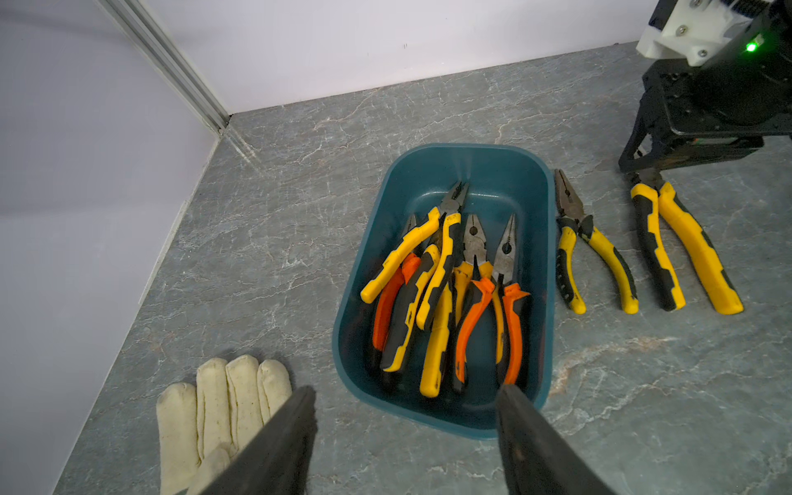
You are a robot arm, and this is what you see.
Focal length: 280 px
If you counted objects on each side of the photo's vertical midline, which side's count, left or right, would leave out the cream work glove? Right.
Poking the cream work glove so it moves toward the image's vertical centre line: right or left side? Left.
